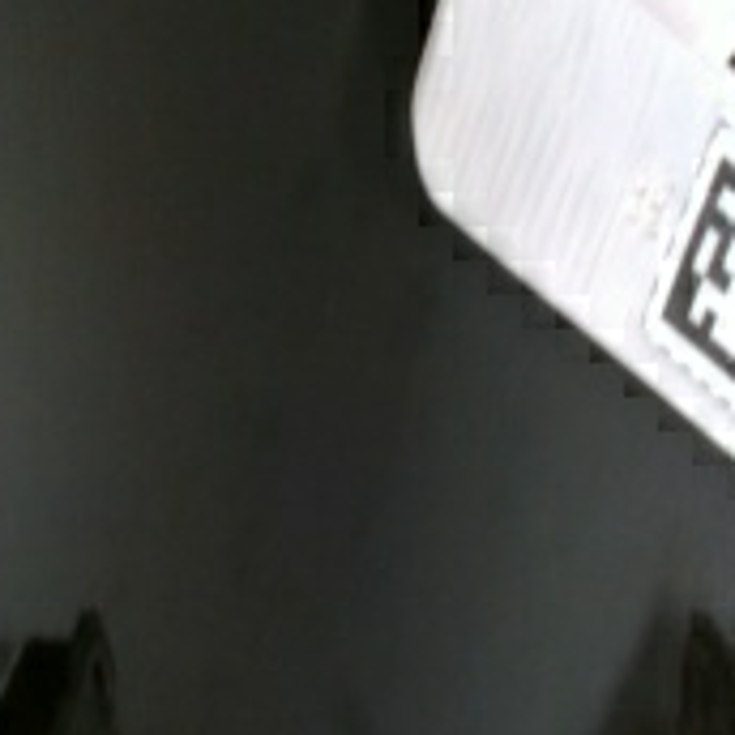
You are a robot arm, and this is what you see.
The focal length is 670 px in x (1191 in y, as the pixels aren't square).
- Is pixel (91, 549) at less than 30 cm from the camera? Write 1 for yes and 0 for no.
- 1
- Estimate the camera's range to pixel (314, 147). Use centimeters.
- approximately 14.7 cm
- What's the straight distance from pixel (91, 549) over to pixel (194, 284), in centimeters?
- approximately 4.8 cm
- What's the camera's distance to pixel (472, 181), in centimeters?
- approximately 12.7 cm
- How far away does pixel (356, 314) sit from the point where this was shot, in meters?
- approximately 0.154 m
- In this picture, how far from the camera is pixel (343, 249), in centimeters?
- approximately 15.1 cm
